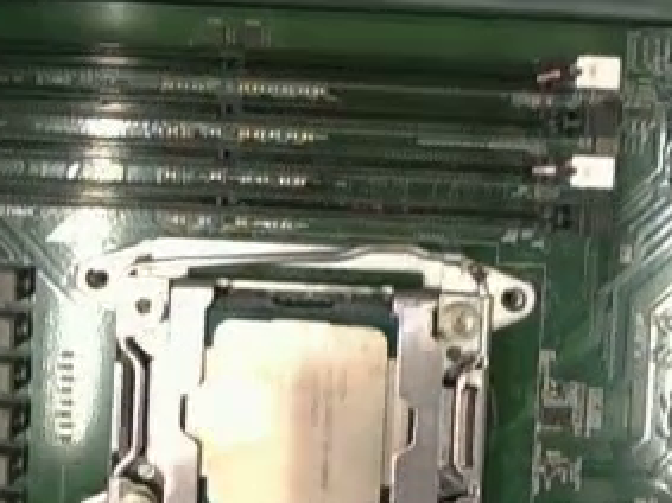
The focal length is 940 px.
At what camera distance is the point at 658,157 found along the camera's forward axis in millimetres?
213

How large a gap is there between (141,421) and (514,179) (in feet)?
0.330

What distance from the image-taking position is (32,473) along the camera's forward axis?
0.221 metres

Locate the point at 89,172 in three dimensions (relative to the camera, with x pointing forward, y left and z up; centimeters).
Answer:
(21.6, 5.7, 1.8)

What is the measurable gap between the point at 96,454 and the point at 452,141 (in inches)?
4.31

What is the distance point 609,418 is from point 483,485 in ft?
0.108

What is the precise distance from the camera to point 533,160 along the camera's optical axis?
0.210 meters

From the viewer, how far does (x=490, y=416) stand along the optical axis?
21.8cm

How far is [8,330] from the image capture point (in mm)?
213

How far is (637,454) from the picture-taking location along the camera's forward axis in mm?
218

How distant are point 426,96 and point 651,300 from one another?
0.070 meters

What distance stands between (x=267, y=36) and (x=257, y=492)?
103 millimetres

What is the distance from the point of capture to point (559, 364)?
217 mm

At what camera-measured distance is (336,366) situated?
210mm

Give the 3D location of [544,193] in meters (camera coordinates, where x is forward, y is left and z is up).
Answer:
(0.211, -0.047, 0.013)

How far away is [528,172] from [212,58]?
0.250 feet

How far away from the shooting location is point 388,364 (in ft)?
0.692

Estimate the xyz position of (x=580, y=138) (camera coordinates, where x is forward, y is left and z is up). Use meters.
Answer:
(0.202, -0.053, 0.024)
